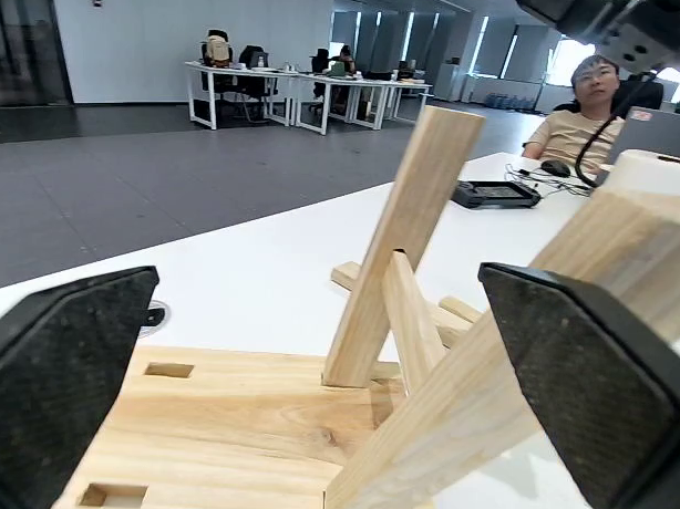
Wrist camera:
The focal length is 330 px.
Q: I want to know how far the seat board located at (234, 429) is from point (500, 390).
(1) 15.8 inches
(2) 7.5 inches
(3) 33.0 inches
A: 2
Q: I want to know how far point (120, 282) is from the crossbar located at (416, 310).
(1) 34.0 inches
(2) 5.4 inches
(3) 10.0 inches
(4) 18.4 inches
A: 2
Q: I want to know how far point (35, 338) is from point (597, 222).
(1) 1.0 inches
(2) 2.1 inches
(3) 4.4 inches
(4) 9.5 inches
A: 3
